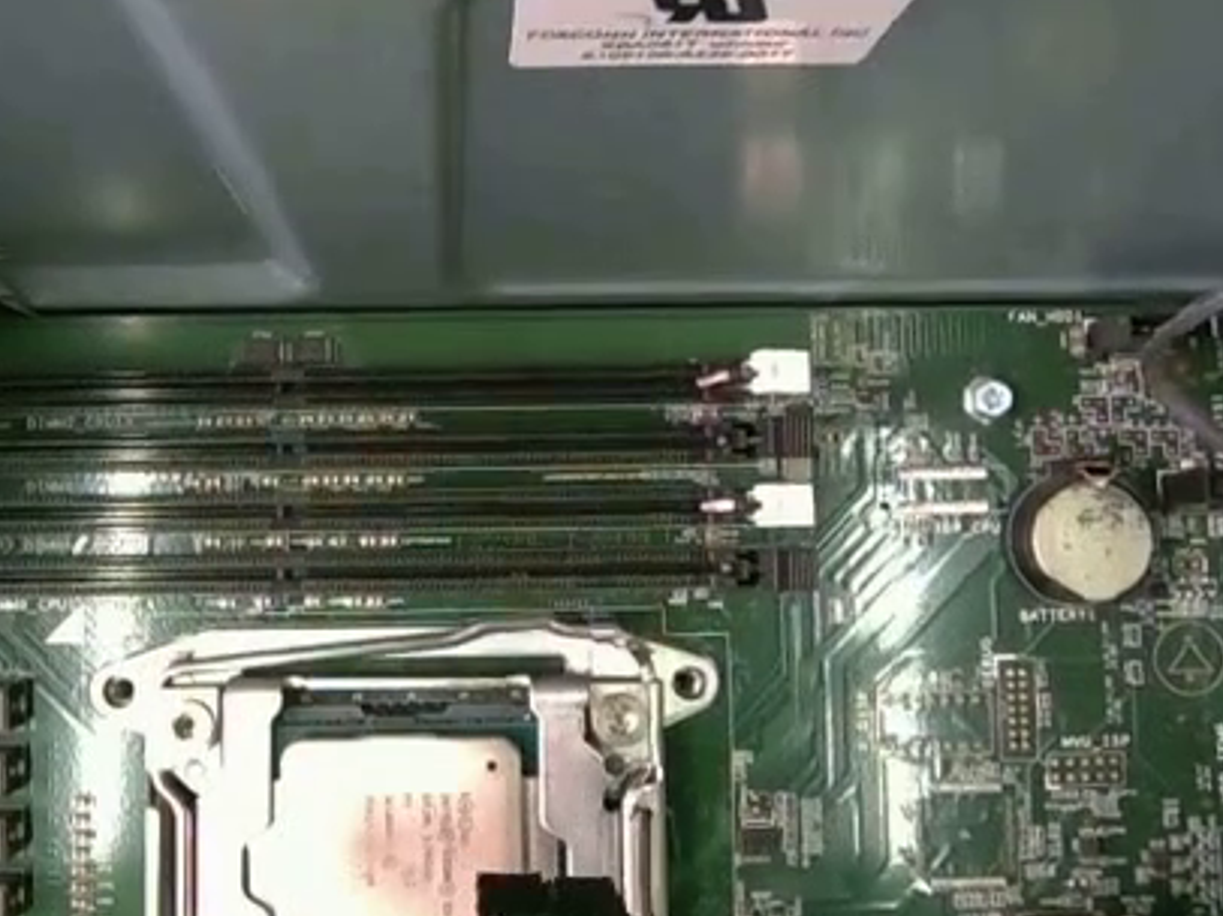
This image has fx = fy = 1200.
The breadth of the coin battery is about 0.9 in.
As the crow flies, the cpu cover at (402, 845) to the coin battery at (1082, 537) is 4.8 in.
